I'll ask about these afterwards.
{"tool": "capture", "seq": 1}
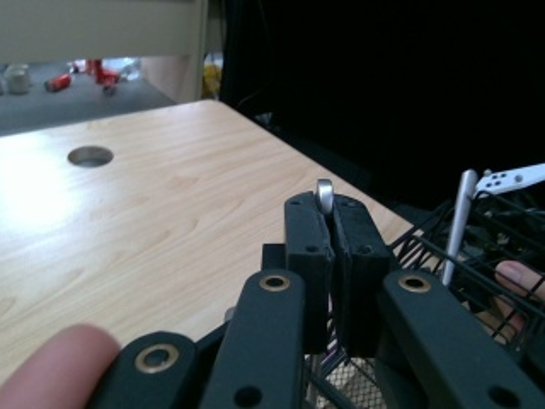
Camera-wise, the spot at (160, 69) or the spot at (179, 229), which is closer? spot at (179, 229)
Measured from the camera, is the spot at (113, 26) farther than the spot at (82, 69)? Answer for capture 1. no
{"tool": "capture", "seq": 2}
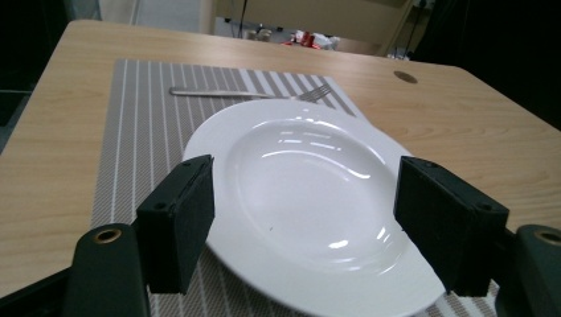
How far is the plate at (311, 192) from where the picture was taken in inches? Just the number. 9.8
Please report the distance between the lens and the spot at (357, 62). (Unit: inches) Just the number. 21.4
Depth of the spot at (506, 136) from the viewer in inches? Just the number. 18.0
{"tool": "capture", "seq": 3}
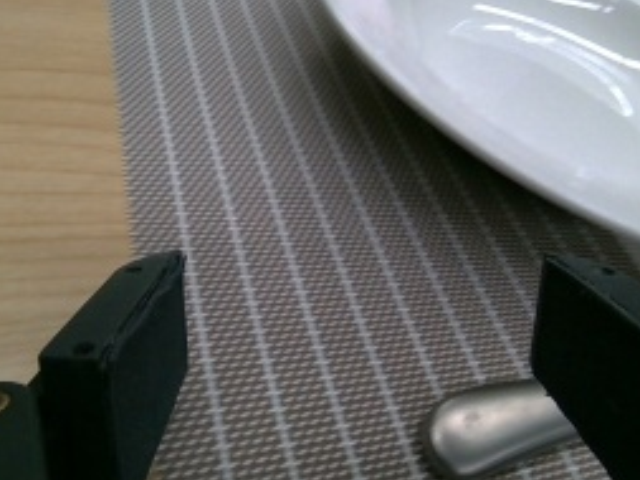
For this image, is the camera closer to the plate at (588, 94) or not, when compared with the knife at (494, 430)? no
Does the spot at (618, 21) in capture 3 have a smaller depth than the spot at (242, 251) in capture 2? no
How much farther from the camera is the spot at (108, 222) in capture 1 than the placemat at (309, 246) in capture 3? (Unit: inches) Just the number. 8.7
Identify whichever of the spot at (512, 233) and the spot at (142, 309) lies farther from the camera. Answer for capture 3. spot at (512, 233)
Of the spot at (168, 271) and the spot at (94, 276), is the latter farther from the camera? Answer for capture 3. yes
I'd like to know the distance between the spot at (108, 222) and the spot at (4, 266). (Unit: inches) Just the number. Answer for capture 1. 3.5
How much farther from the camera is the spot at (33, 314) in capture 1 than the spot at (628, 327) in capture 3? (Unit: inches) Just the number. 8.1
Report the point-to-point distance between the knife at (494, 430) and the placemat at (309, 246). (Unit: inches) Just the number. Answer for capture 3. 2.5
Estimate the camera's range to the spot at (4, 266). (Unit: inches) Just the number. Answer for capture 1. 12.2
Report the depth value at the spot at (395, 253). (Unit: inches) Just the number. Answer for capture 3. 6.0
